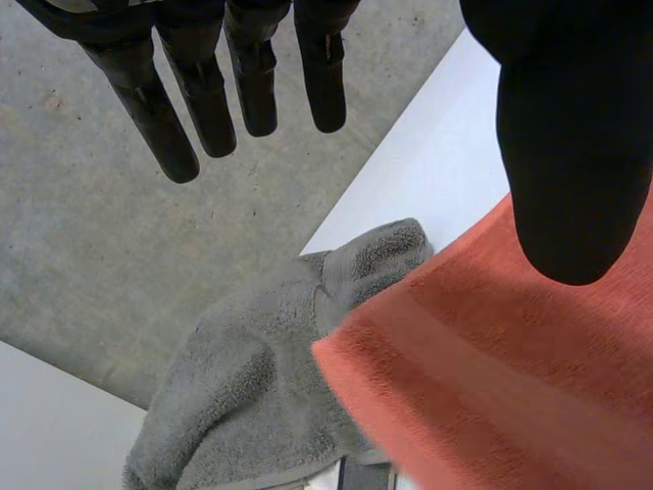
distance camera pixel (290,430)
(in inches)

Maybe 11.2 inches.

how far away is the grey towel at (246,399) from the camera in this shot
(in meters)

It's about 0.305 meters away.

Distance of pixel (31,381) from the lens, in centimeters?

Roughly 54.2 centimeters from the viewpoint.

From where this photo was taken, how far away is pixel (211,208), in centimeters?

That's 62.6 centimeters.

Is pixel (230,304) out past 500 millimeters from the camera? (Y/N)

N

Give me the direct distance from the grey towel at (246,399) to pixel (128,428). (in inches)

Somewhere around 15.3 inches.

